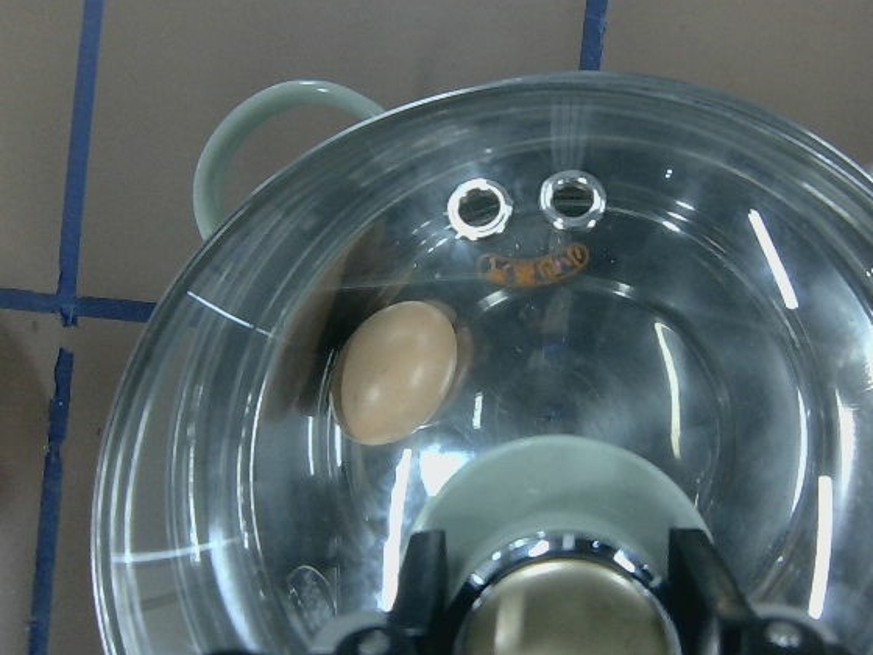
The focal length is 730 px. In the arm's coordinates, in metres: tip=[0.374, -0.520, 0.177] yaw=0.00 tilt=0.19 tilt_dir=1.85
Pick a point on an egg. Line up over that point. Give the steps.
Egg: pixel (399, 359)
Going straight down, the gripper lands at: (555, 569)
Gap right in the image ≈ -0.054 m
Gap up in the image ≈ 0.047 m
Image right, in the arm's axes = (cos(yaw), sin(yaw)) = (cos(0.00), sin(0.00)) = (1.000, 0.000)
Image up, in the arm's axes = (-sin(yaw), cos(yaw)) = (0.000, 1.000)
Move = gap right × image right + gap up × image up = -0.054 × (1.000, 0.000) + 0.047 × (0.000, 1.000) = (-0.054, 0.047) m
Target = tip + move = (0.374, -0.520) + (-0.054, 0.047) = (0.320, -0.473) m
Distance to move = √((-0.054)² + 0.047²) = 0.072 m
Lined up to begin with (within 0.02 m)? 0.072 ≥ 0.02, so no
